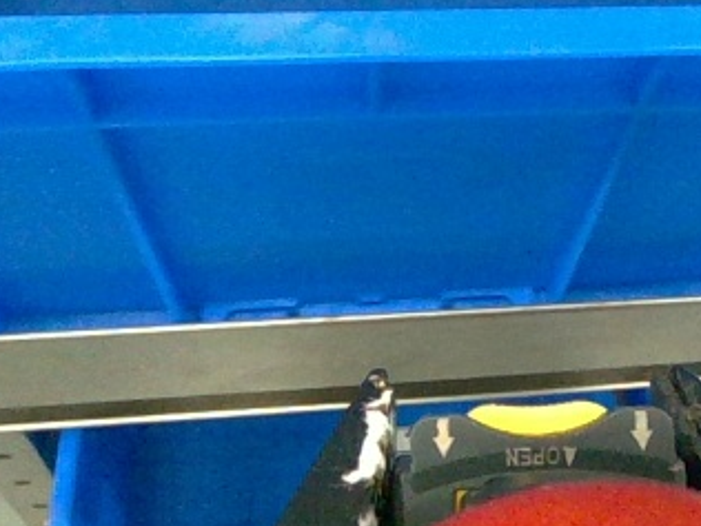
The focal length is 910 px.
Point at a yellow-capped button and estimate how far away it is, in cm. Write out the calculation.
Location: (555, 418)
Edges: (478, 422), (602, 416)
Span in pixels = sqrt((602 - 478)^2 + (422 - 416)^2) = 124 px
Actual span: about 1.2 cm
Distance = focal length * actual span / span in pixels = 910 * 1.2 / 124 = 8.8 cm
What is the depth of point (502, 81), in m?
0.205
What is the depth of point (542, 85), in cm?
20.8
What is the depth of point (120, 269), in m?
0.269
